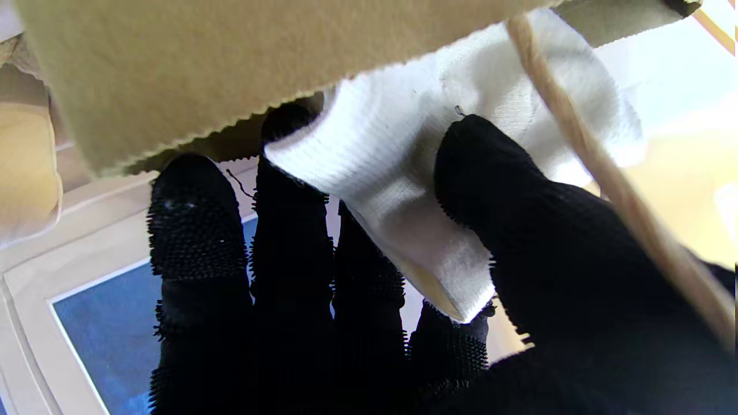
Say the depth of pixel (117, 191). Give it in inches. 10.0 inches
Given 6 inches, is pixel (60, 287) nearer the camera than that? nope
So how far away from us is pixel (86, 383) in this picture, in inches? 9.9 inches
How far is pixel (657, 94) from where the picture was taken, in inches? 10.9 inches
